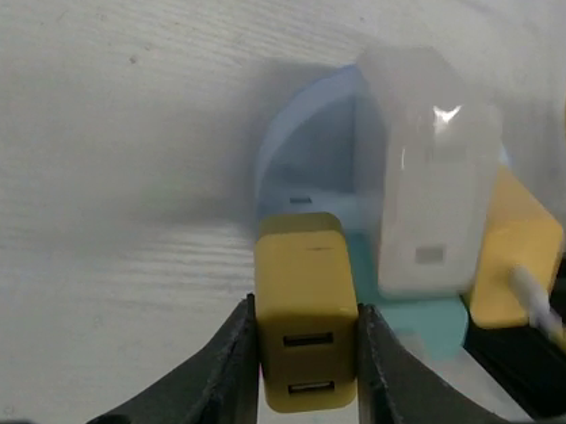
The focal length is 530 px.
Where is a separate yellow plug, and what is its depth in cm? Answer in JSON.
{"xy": [305, 294], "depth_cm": 12.9}
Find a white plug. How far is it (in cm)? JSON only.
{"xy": [447, 123], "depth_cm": 13.9}
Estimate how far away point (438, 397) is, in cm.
8.3
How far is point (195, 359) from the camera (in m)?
0.102
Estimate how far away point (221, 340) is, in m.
0.112
